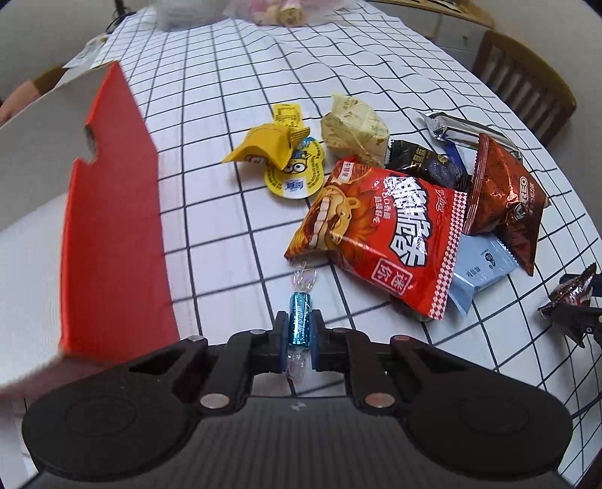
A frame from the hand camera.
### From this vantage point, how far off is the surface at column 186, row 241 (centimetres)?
19.5 cm.

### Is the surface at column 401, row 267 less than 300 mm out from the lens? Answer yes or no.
Yes.

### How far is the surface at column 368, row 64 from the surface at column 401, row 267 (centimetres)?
32.6 cm.

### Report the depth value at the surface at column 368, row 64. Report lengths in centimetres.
32.5 cm.

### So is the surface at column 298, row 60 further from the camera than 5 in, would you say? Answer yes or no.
Yes.

